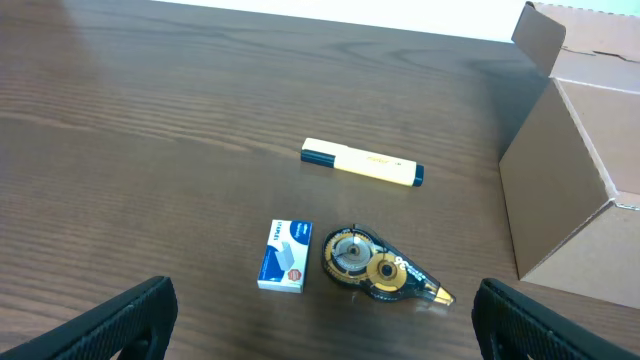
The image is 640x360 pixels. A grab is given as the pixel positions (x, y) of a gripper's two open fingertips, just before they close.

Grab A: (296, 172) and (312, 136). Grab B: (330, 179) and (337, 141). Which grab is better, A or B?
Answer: B

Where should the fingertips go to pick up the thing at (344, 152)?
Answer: [[352, 188], [367, 145]]

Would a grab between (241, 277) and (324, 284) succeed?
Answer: Yes

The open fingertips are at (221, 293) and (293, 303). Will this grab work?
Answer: No

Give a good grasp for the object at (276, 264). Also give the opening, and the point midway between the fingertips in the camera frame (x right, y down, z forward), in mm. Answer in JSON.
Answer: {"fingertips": [[251, 254], [322, 262]], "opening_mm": 53, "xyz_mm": [-26, 58, 241]}

